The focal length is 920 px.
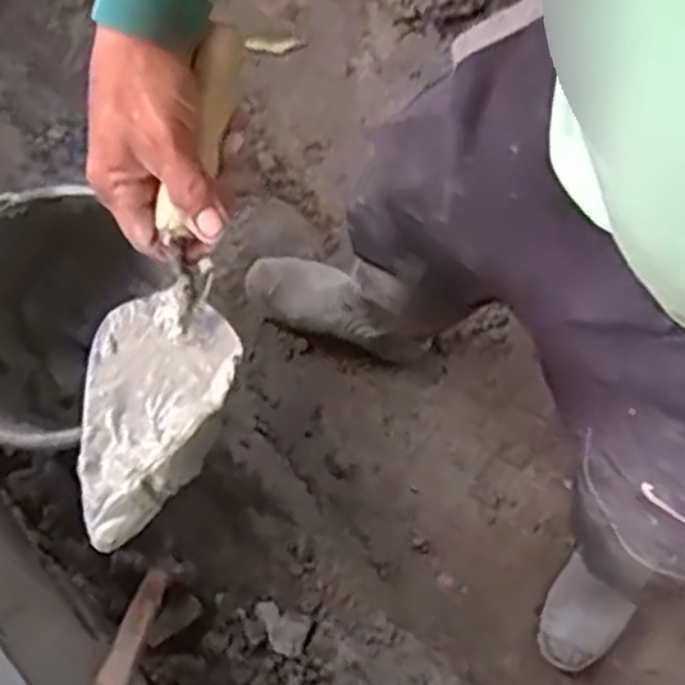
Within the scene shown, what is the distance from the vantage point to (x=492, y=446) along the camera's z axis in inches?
51.07

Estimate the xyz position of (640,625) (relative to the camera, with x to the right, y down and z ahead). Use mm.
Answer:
(404, 384, 1237)

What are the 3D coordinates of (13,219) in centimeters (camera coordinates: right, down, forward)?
(-36.5, -13.6, 101.4)

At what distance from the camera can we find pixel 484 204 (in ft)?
2.271

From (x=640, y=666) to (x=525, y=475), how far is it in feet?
0.973

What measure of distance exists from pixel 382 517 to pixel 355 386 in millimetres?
190

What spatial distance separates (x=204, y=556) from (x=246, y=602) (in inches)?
3.21

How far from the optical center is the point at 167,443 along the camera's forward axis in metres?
0.509

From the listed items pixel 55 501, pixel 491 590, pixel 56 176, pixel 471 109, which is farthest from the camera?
pixel 56 176

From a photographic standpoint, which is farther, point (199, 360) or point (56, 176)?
point (56, 176)

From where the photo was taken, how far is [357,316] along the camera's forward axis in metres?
1.244

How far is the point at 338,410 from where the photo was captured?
4.175ft

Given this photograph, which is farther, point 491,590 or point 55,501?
point 491,590

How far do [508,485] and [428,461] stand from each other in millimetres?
116

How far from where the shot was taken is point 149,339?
0.550 meters

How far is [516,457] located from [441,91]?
2.295 ft

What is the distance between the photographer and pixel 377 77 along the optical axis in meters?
1.426

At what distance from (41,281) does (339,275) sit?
0.410 meters

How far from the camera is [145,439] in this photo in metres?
0.520

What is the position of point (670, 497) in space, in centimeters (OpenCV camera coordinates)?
(23.8, 11.3, 67.3)

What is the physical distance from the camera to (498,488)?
50.04 inches

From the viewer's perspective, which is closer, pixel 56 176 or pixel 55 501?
pixel 55 501

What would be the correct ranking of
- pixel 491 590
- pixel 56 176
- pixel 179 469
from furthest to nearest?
pixel 56 176 > pixel 491 590 > pixel 179 469
